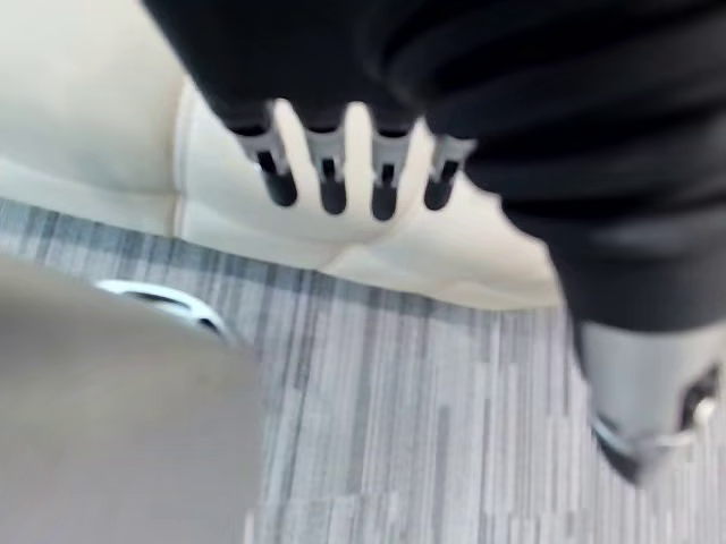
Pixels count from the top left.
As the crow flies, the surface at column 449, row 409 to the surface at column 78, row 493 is 65.9 cm.
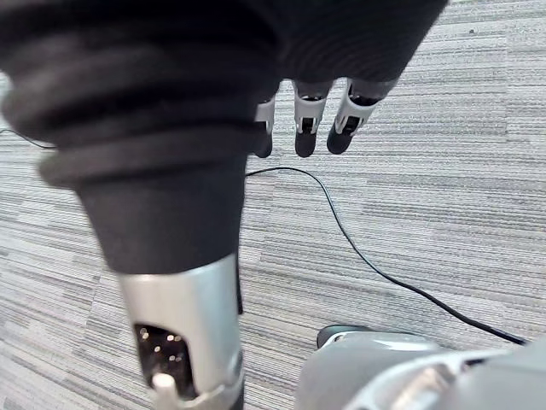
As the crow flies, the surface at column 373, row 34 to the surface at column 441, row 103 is 76.5 cm.
